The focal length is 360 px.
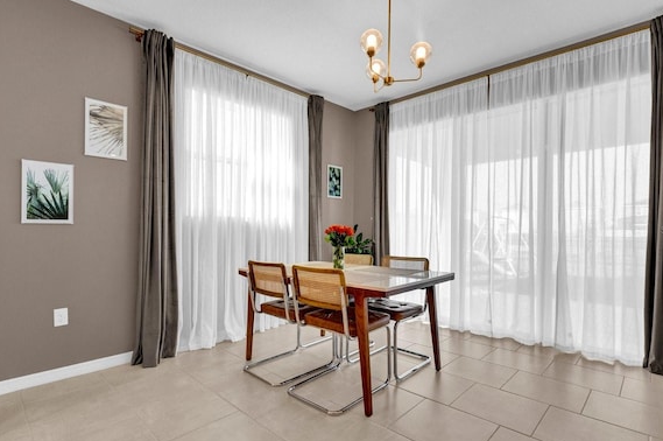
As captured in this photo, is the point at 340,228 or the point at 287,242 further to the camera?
the point at 287,242

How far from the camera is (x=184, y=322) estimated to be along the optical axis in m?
3.24

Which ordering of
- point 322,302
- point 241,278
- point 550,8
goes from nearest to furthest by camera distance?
point 322,302, point 550,8, point 241,278

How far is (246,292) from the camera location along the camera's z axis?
3.71 metres

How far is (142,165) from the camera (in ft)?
9.75

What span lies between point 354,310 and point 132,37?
2.82 m

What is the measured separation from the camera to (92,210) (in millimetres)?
2745

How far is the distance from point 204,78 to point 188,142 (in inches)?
25.6

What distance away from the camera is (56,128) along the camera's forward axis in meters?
2.59

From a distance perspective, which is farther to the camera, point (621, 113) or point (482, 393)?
point (621, 113)

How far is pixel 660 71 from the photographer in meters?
2.78

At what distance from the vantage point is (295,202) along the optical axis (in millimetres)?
4214

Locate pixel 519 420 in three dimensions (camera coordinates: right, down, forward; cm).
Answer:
(108, 115, 202)

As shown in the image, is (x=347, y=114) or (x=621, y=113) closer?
(x=621, y=113)

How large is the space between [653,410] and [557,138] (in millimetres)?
2242

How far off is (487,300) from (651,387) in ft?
4.60

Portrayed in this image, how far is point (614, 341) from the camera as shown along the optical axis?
2936 millimetres

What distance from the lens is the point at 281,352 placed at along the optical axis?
3156mm

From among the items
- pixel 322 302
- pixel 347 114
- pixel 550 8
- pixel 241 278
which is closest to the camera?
pixel 322 302

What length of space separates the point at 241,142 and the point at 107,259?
64.8 inches

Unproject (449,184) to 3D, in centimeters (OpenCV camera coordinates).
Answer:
(132, -40, 403)

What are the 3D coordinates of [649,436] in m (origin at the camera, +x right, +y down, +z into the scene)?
(1.68, 1.14, 1.86)

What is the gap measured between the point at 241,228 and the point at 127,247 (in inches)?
41.8
